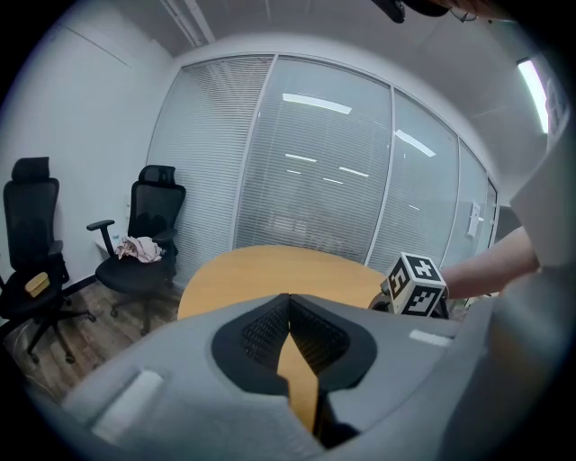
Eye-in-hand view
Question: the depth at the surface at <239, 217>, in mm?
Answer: The camera is 1008 mm from the surface at <239, 217>.

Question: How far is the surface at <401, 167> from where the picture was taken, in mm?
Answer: Its depth is about 889 mm.

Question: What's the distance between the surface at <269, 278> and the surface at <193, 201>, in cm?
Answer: Around 97.5 cm, point to point.

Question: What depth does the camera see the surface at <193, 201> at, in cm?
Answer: Close to 99.2 cm.

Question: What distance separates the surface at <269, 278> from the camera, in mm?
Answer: That's 494 mm.

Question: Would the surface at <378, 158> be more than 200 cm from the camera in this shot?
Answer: no

